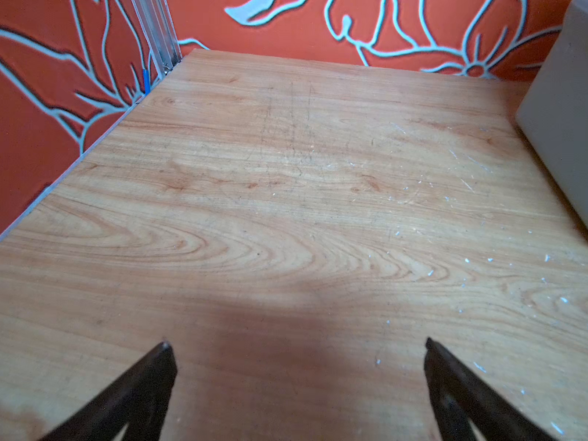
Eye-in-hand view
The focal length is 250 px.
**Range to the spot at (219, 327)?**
16.3 cm

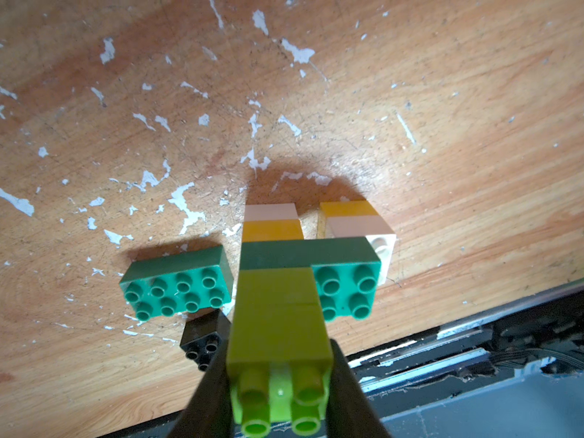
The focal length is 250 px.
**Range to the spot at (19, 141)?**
11.9 cm

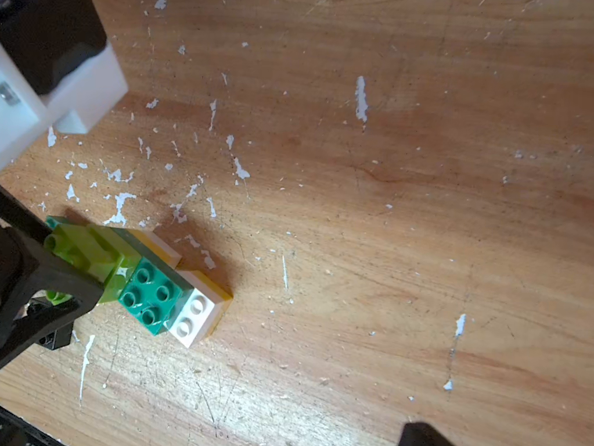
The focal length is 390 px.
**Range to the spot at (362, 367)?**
25.6 cm

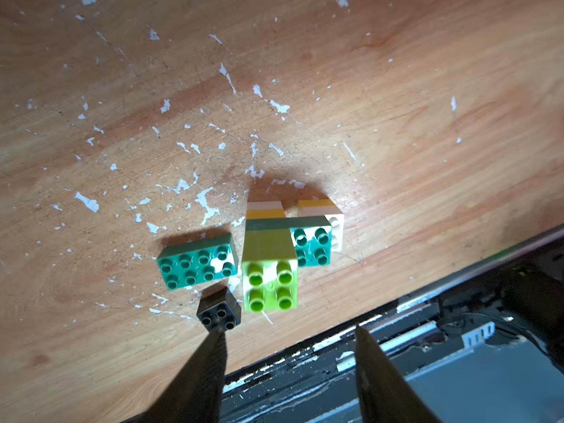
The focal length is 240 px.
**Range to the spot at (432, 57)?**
19.6 cm

